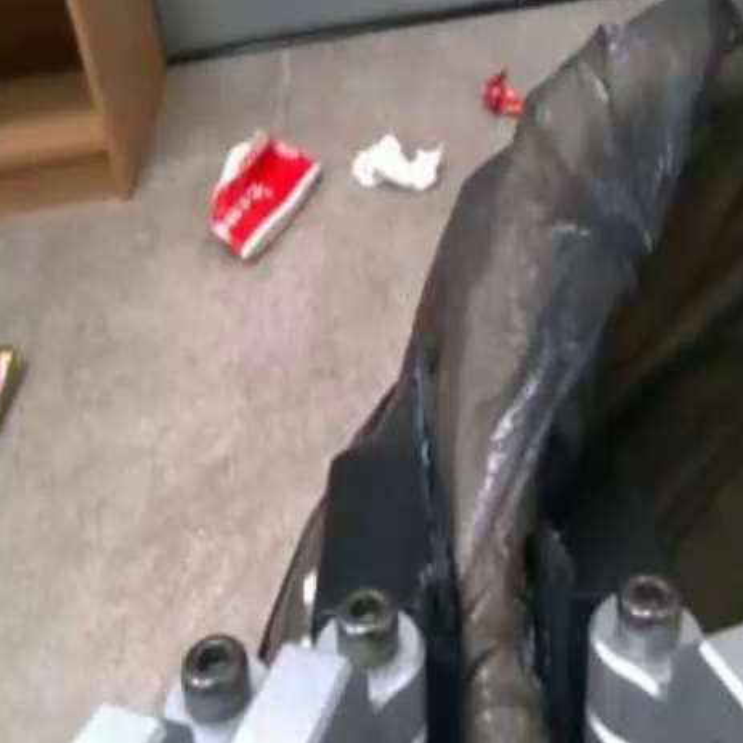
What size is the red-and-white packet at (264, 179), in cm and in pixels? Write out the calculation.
Physical size: about 14.6 cm
Opposite edges: (223, 241), (287, 145)
Size in pixels = sqrt((287 - 223)^2 + (241 - 145)^2) = 115 px
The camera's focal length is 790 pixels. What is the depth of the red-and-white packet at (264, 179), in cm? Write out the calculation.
Depth = focal length * physical size / size in pixels = 790 * 14.6 / 115 = 100.3 cm
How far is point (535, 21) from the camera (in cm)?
123.8
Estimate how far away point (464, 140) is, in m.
1.045
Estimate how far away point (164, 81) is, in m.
1.240
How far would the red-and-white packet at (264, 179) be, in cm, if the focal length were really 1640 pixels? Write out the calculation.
Depth = focal length * physical size / size in pixels = 1640 * 14.6 / 115 = 208.2 cm
